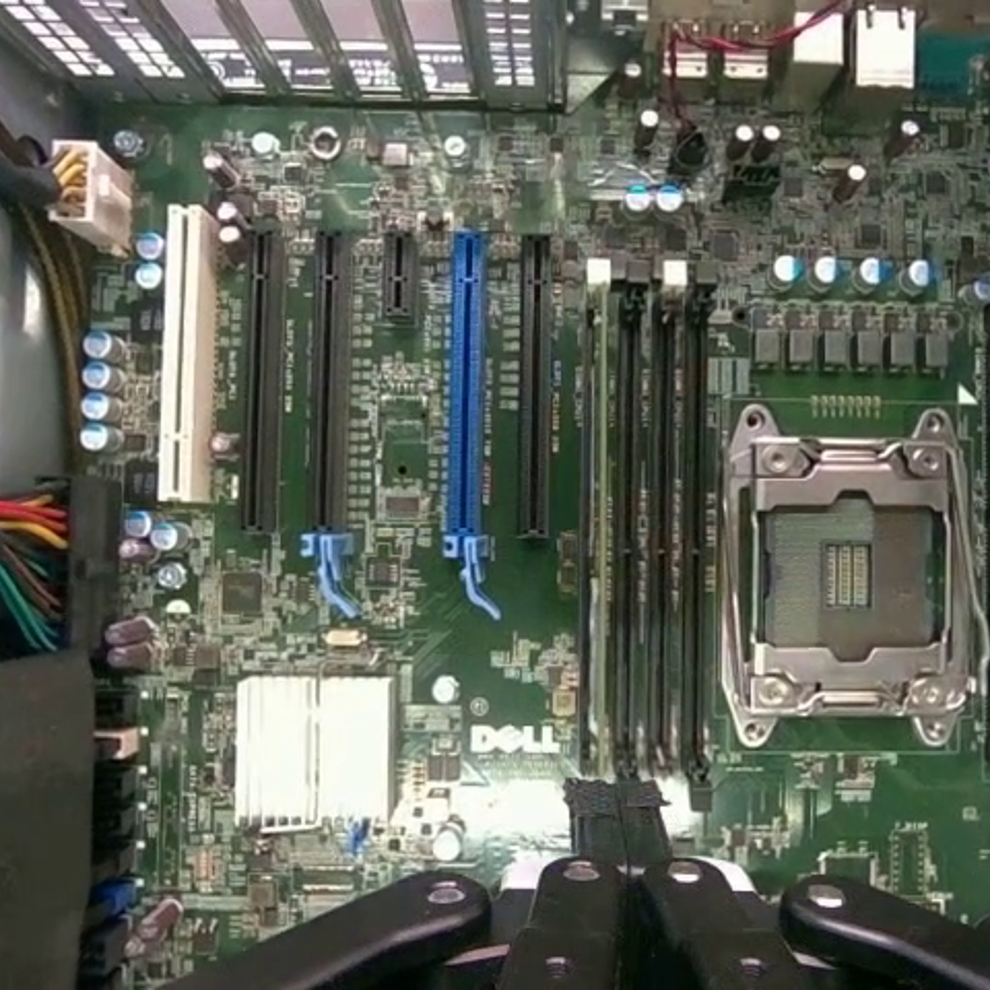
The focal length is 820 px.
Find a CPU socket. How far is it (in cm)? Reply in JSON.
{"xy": [854, 617], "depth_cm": 25.0}
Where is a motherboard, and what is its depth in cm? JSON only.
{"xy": [599, 442], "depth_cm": 25.1}
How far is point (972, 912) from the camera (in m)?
0.251
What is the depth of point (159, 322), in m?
0.246
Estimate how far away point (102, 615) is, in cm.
23.4
